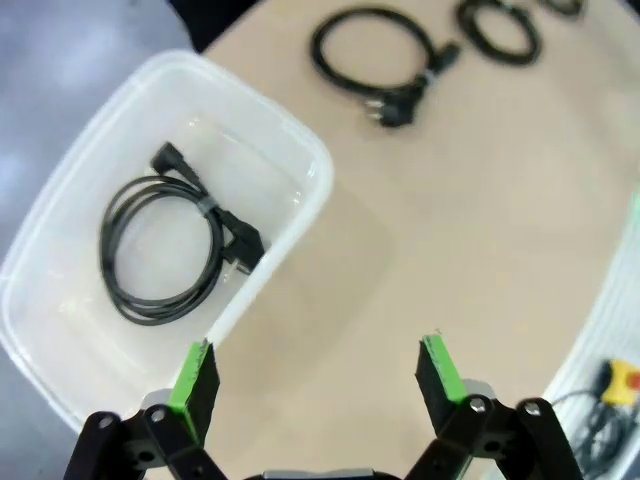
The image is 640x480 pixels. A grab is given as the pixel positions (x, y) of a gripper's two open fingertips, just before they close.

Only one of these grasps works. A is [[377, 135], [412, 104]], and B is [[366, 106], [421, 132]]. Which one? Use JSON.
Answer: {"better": "B", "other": "finger_hits_object"}

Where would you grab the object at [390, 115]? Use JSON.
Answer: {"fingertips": [[362, 93], [434, 115]]}

